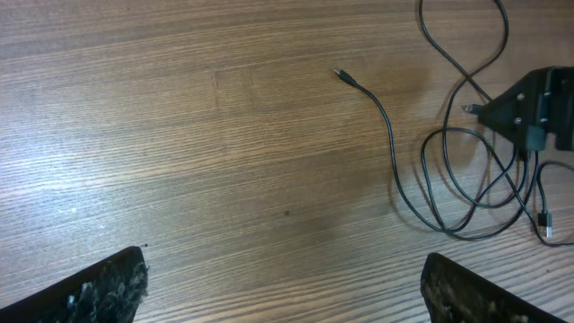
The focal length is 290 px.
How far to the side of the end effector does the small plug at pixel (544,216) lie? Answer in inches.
right by 12.5
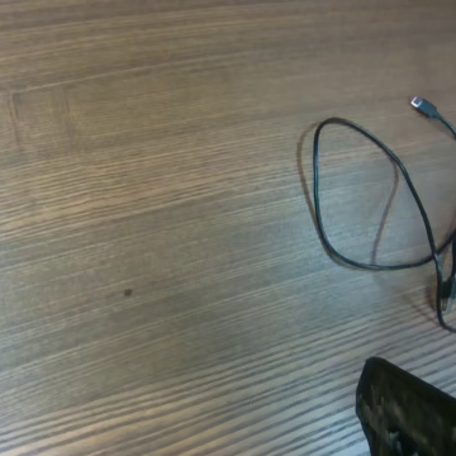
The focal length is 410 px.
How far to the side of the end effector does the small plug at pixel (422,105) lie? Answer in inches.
right by 9.4
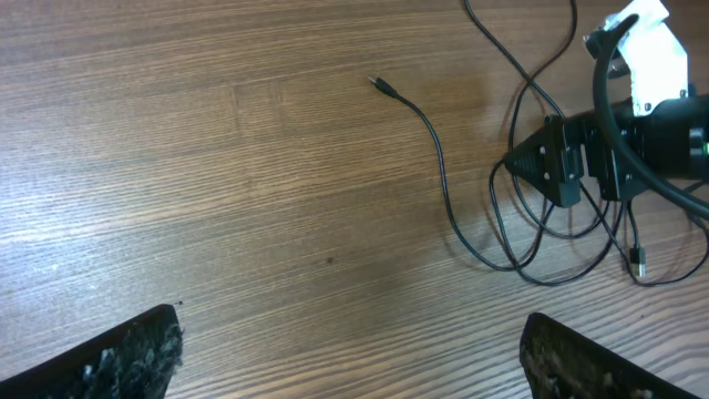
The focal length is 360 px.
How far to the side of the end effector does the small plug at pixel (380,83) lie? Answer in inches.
right by 0.9
